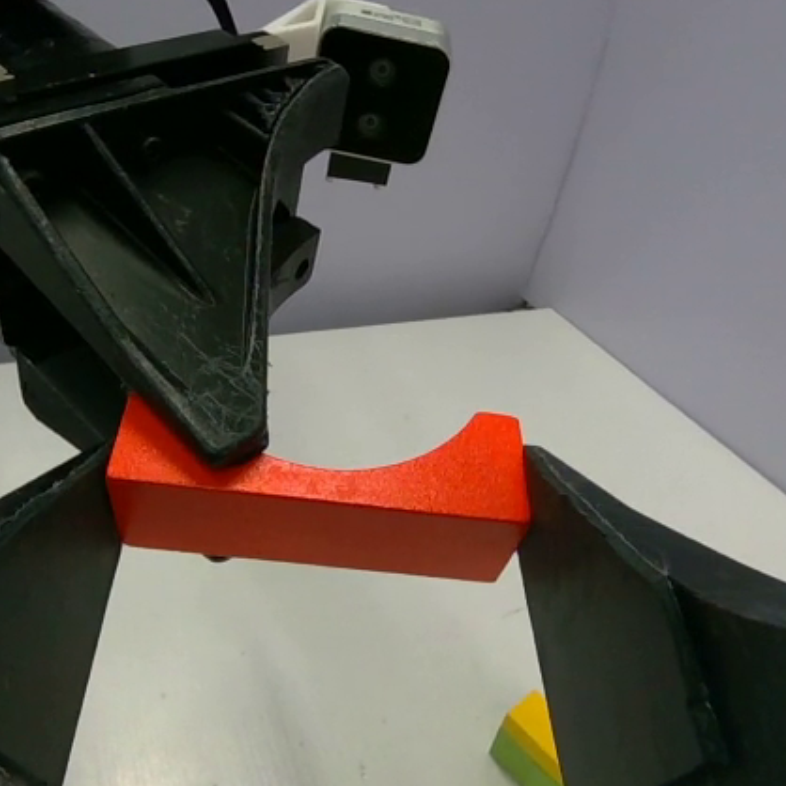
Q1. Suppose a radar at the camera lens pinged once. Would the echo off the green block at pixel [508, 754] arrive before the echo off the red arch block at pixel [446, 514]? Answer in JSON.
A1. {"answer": "no"}

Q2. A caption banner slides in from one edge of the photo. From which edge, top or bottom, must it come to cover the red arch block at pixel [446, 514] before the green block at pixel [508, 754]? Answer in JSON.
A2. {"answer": "top"}

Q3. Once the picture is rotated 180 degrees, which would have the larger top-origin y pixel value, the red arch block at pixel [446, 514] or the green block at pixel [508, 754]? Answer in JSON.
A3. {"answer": "the red arch block"}

